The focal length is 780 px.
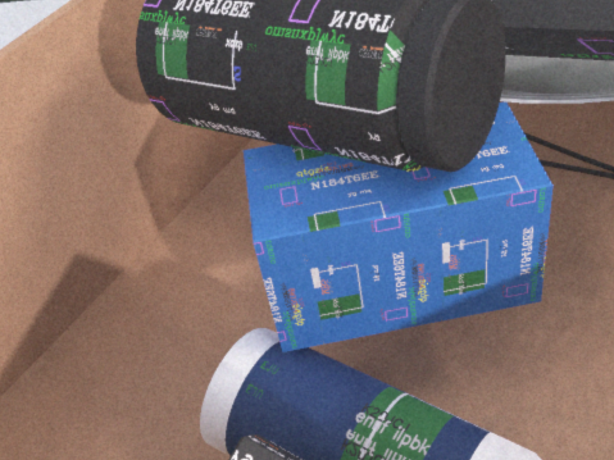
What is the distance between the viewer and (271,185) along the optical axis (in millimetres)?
341

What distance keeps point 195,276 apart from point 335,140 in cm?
20.0

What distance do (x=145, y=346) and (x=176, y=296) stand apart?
0.038m

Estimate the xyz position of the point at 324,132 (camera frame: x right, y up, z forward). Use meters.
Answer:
(0.007, 0.039, 0.315)

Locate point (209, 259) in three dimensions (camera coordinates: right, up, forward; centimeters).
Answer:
(-6.1, -1.9, 49.5)

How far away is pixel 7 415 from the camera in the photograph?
0.432 m

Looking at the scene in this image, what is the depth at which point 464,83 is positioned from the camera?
30.0cm

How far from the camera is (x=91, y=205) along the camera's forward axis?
452 mm

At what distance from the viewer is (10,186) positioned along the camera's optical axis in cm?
39.8

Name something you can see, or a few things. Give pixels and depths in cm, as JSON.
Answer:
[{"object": "jar", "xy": [326, 62], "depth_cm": 29.8}, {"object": "box", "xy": [396, 237], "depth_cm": 32.6}]

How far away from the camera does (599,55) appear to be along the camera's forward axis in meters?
0.389

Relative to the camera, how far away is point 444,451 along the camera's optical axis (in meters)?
0.321

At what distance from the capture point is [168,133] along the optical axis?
19.25 inches
